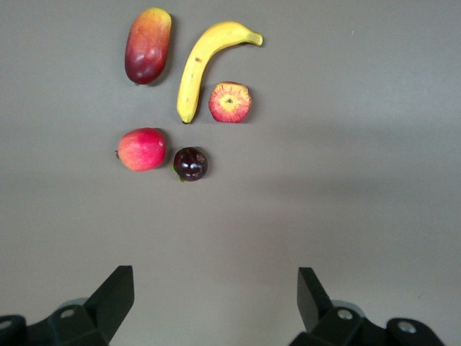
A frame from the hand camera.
Am I right that the small dark round fruit at (189,163) is wider than 4.9 inches?
A: Yes B: No
Answer: B
